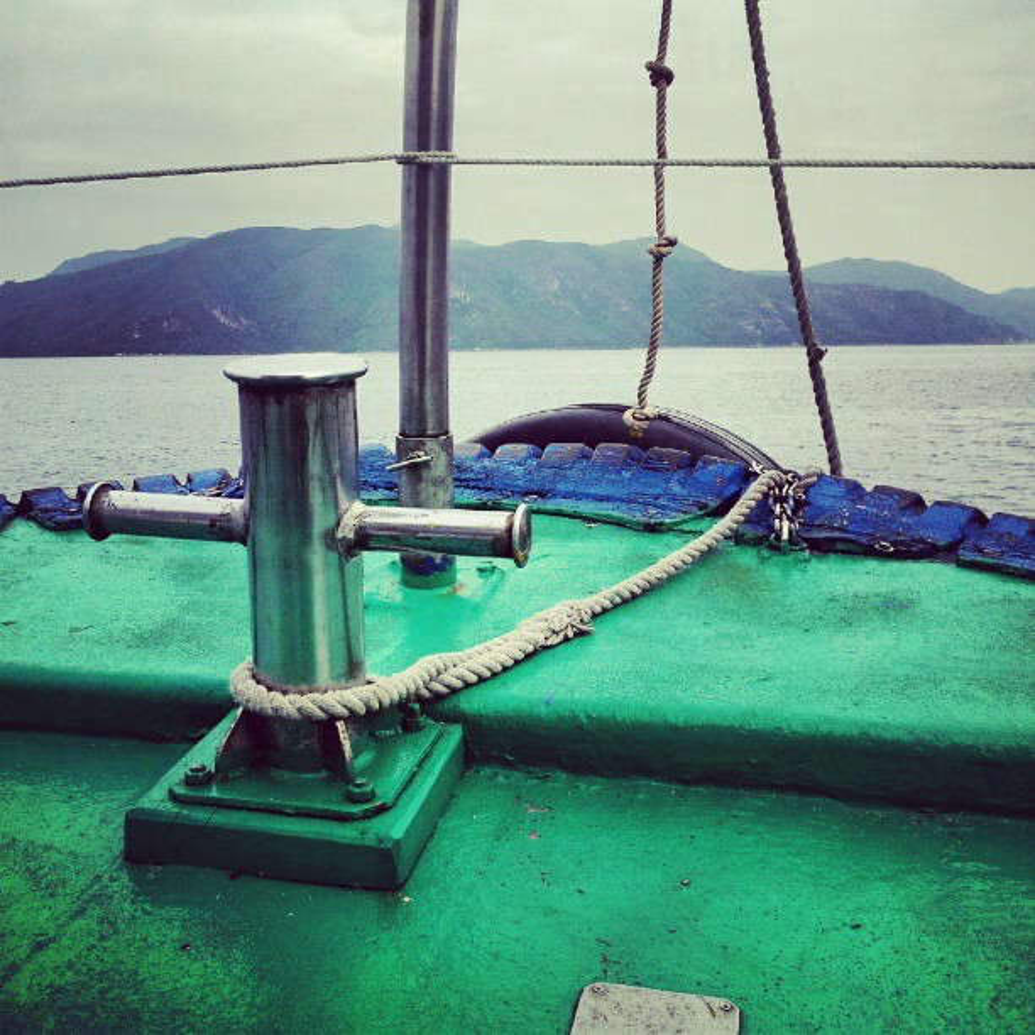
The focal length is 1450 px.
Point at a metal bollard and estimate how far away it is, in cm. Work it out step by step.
Position in the image: (305, 543)
Opposite edges: (295, 357), (315, 770)
Apparent span = sqrt((315 - 295)**2 + (770 - 357)**2) = 413 px
Physical span ~ 41.7 cm
Distance from the camera = focal length * physical span / apparent span = 1450 * 41.7 / 413 = 146.4 cm
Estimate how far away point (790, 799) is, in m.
1.61
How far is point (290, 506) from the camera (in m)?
1.45
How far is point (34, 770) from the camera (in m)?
1.69
